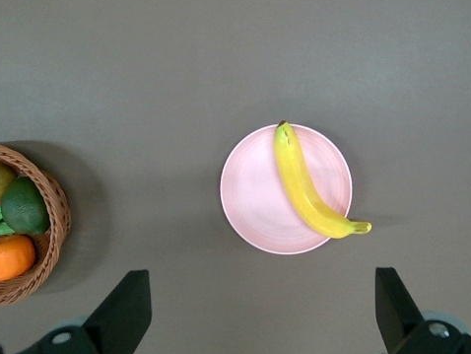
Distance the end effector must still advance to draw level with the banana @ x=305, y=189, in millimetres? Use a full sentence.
The axial distance from the jaws to the banana @ x=305, y=189 is 378 millimetres.
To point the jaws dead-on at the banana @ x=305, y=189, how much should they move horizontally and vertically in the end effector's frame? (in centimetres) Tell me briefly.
Move 4.0 centimetres right and 6.0 centimetres down.
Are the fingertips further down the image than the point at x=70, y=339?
No.
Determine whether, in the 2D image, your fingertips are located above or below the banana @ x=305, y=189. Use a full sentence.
The fingertips appear below the banana @ x=305, y=189 in the 2D image.
